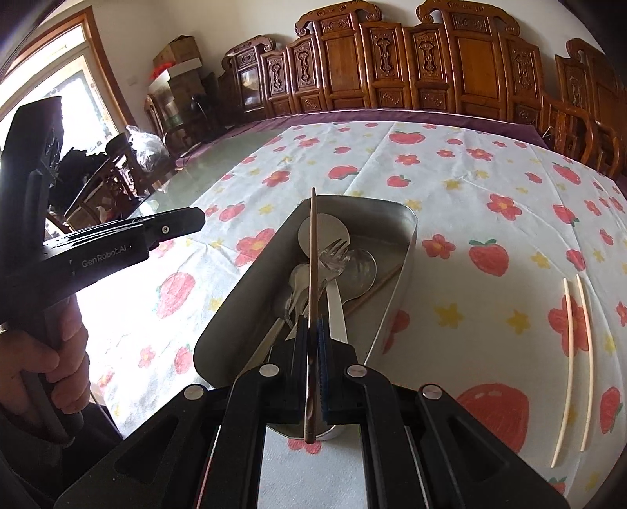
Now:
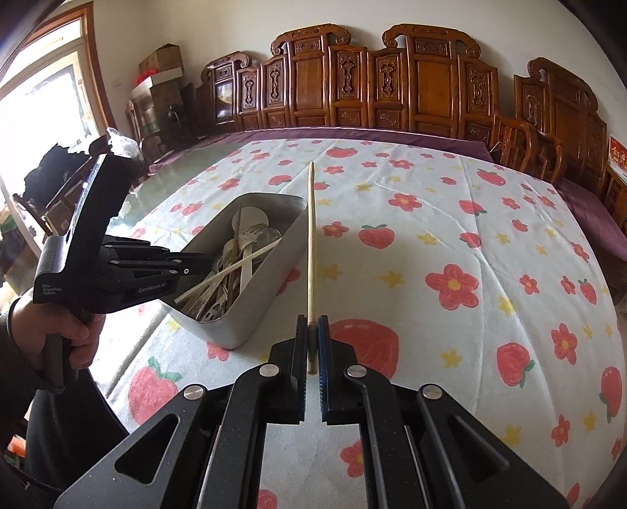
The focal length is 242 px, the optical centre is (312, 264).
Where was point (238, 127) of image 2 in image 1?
[269, 113]
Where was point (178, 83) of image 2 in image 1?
[198, 74]
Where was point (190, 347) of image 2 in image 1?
hidden
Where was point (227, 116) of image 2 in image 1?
[255, 103]
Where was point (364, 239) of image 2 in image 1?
[477, 262]
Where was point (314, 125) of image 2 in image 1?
[354, 108]
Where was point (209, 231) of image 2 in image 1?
[271, 253]
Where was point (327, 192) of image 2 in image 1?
[411, 190]
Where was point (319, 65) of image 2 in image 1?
[351, 44]
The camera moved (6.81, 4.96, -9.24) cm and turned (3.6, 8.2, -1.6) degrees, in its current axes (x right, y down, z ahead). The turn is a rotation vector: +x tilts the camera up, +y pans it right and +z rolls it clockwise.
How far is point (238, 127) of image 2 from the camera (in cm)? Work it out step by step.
Match in image 1: (269, 113)
Lens distortion: too large to triangulate
Depth by eye ≈ 147.6 cm
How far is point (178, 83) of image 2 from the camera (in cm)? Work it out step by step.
Match in image 1: (198, 74)
Lens distortion: too large to triangulate
Depth by eye ≈ 138.4 cm
